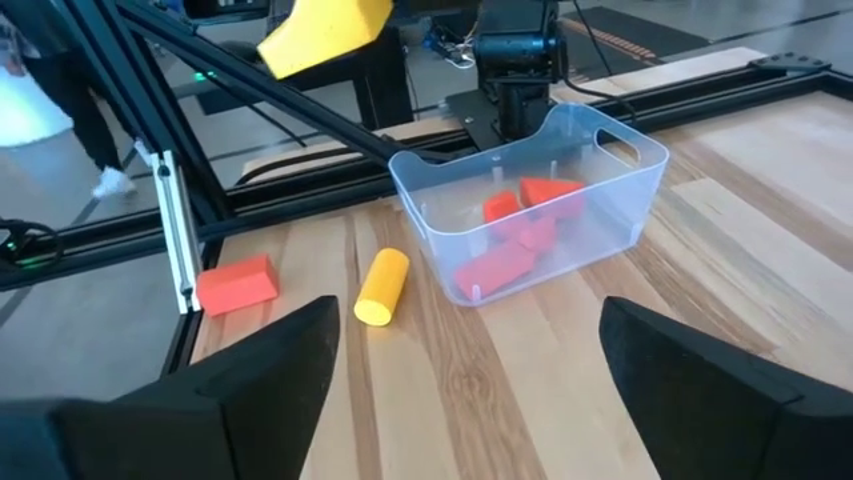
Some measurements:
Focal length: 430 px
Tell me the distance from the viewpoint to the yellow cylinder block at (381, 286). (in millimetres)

341 mm.

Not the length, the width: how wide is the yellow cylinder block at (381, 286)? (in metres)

0.03 m.

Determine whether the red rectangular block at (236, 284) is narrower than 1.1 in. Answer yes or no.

No.

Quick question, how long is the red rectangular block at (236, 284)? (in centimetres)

7 cm.

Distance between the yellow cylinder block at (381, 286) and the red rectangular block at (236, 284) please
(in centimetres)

13 cm.

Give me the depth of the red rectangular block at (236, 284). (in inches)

14 in.

